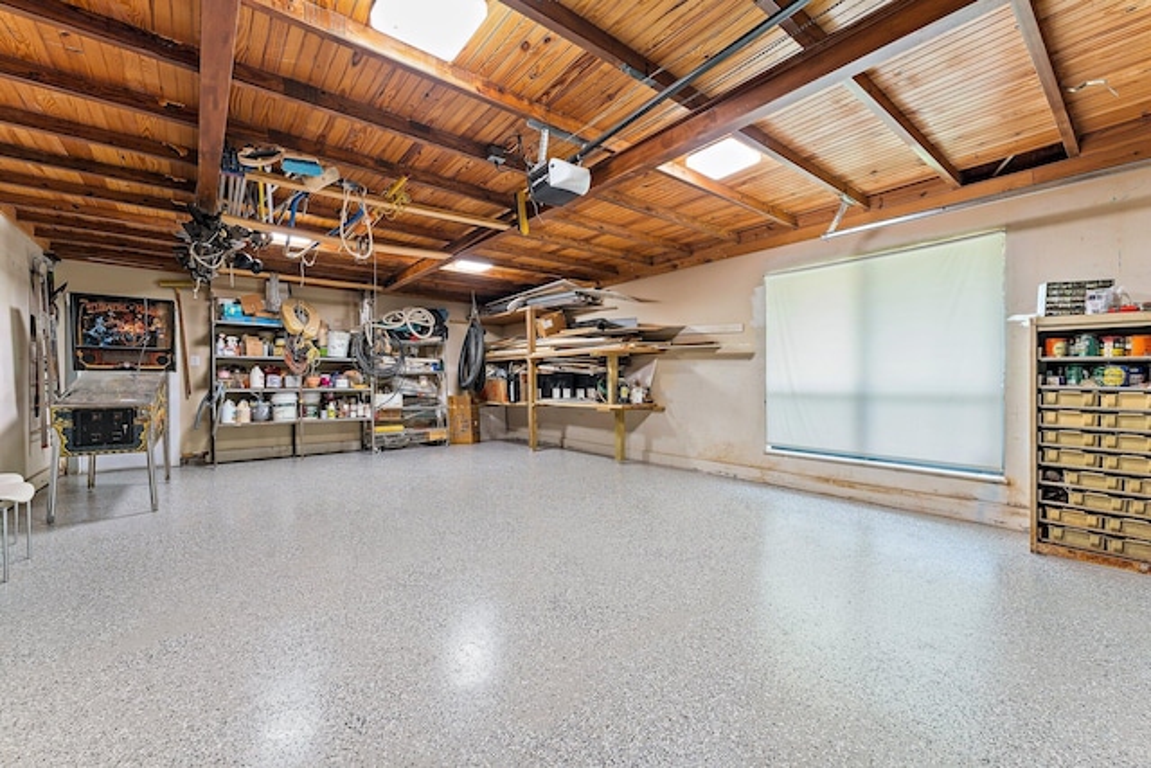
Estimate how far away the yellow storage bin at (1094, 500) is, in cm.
266.0
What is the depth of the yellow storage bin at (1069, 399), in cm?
275.2
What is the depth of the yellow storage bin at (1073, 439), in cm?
276.0
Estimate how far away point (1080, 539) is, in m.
2.723
